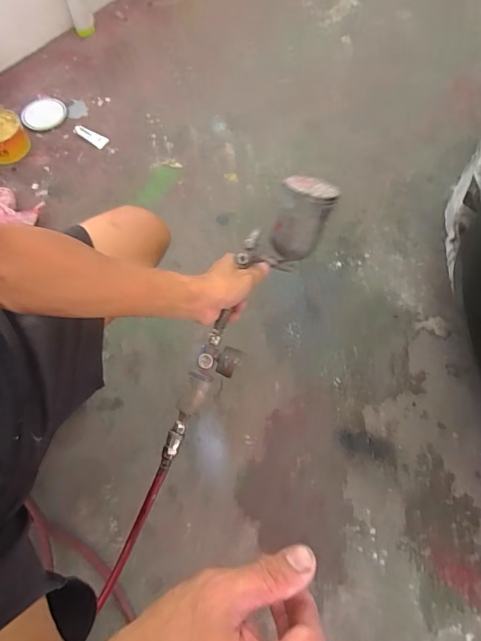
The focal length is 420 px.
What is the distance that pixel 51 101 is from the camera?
3.855 ft

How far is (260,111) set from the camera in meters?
1.159

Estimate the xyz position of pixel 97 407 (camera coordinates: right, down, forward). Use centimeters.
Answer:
(-28.0, 16.6, 80.8)

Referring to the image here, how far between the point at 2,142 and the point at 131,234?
708mm

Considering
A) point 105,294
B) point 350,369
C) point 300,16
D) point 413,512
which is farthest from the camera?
point 300,16

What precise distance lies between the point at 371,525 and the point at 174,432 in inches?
15.54

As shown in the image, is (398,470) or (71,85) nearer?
(398,470)

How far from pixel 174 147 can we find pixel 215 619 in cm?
110.1

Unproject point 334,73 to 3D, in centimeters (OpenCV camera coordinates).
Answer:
(28.5, -76.2, 126.1)

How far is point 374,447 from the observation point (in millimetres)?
797

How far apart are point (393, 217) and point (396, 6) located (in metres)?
0.927

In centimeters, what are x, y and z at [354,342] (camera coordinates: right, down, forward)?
(23.1, 4.1, 88.0)

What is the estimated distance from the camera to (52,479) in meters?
0.744

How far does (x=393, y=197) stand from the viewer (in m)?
1.055

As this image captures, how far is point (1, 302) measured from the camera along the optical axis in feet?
1.353

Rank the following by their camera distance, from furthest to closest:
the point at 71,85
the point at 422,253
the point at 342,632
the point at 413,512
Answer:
the point at 71,85 > the point at 422,253 > the point at 413,512 > the point at 342,632

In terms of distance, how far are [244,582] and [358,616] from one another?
1.837 ft

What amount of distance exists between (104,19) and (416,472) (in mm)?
1709

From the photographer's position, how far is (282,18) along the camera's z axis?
1.386m

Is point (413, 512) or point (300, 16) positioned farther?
point (300, 16)

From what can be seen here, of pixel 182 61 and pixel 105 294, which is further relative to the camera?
pixel 182 61

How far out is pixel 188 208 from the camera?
1.013 metres

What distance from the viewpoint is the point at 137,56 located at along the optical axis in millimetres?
1322
